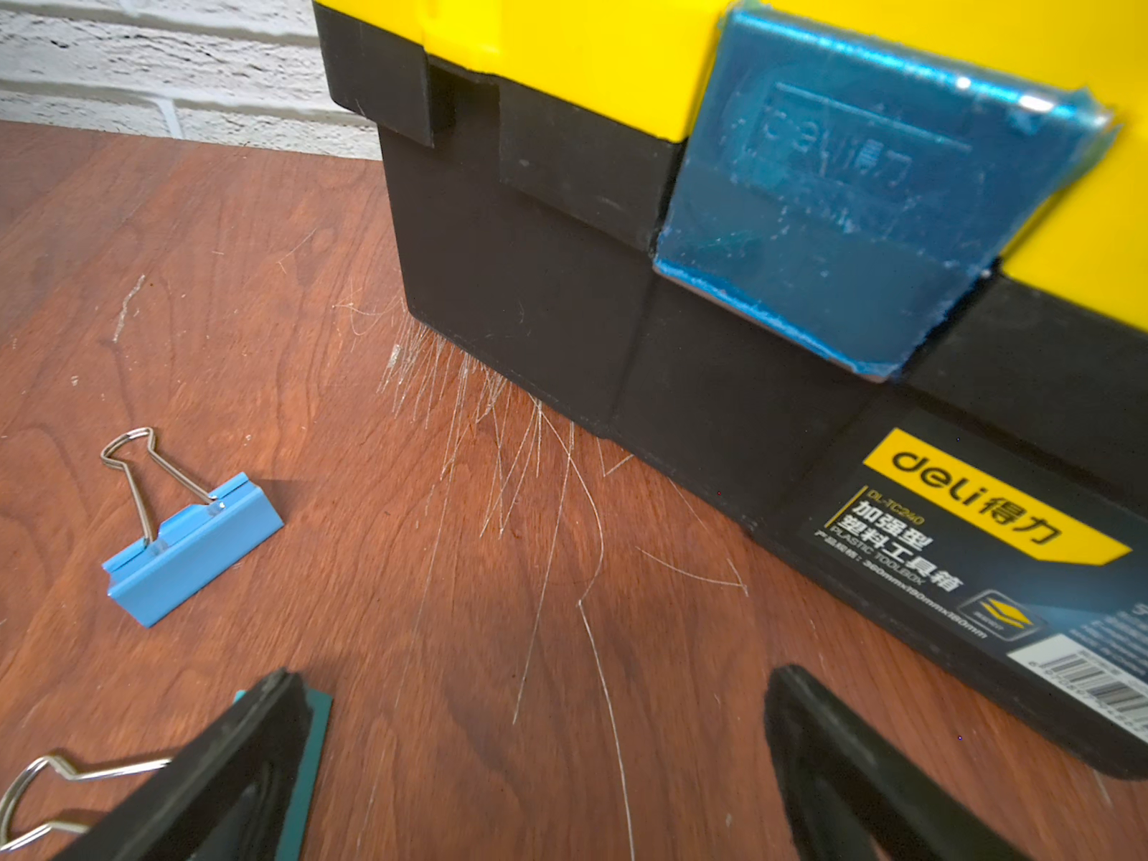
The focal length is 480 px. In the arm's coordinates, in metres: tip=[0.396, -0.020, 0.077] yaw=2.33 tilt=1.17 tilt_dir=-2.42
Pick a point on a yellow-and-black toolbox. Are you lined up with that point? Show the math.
Yellow-and-black toolbox: pixel (616, 260)
Where the gripper would land, going straight down: (523, 756)
Gap right in the picture ≈ 0.021 m
Gap up in the picture ≈ 0.111 m
Picture right, in the arm's axes = (cos(yaw), sin(yaw)) = (cos(2.33), sin(2.33)) = (-0.688, 0.725)
Picture up, in the arm's axes = (-sin(yaw), cos(yaw)) = (-0.725, -0.688)
Move = gap right * picture right + gap up * picture up = 0.021 * (-0.688, 0.725) + 0.111 * (-0.725, -0.688) = (-0.095, -0.061) m
New position = tip + move = (0.396, -0.020) + (-0.095, -0.061) = (0.301, -0.081) m
Length of the move = sqrt((-0.095)^2 + (-0.061)^2) = 0.113 m
Lined up (within 0.02 m)? 0.113 >= 0.02, so no
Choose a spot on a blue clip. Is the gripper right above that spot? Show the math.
Blue clip: pixel (191, 547)
Where the gripper would land, going straight down: (523, 756)
Gap right in the picture ≈ -0.113 m
Gap up in the picture ≈ 0.052 m
Picture right, in the arm's axes = (cos(yaw), sin(yaw)) = (cos(2.33), sin(2.33)) = (-0.688, 0.725)
Picture up, in the arm's axes = (-sin(yaw), cos(yaw)) = (-0.725, -0.688)
Move = gap right * picture right + gap up * picture up = -0.113 * (-0.688, 0.725) + 0.052 * (-0.725, -0.688) = (0.040, -0.118) m
New position = tip + move = (0.396, -0.020) + (0.040, -0.118) = (0.436, -0.138) m
Length of the move = sqrt(0.040^2 + (-0.118)^2) = 0.125 m
Lined up (within 0.02 m)? 0.125 >= 0.02, so no
